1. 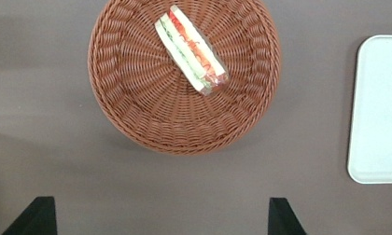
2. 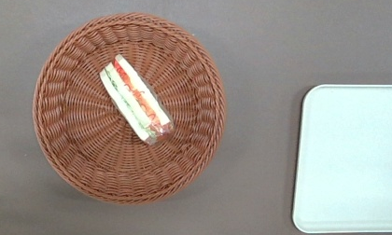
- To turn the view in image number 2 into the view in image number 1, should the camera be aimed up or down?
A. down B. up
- A. down
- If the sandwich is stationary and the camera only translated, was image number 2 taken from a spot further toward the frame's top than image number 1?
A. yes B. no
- A. yes
